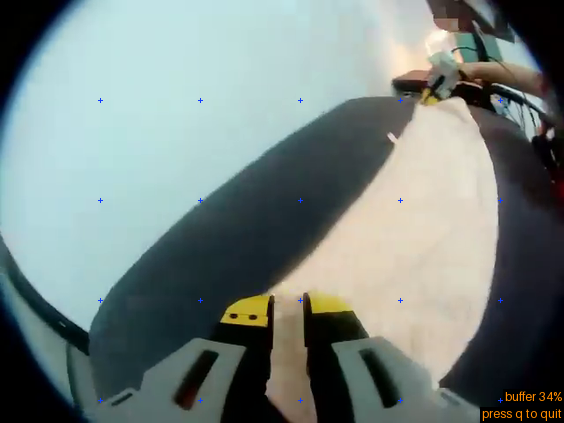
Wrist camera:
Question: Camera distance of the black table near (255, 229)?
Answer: 24.0 cm

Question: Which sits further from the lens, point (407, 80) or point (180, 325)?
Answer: point (407, 80)

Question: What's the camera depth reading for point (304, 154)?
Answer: 36.1 cm

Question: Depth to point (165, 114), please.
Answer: 27.3 cm

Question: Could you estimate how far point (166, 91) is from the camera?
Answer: 25.4 cm

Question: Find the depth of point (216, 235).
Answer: 26.3 cm

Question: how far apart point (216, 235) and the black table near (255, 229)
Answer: 6.8 cm

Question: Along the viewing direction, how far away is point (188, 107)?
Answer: 30.2 cm

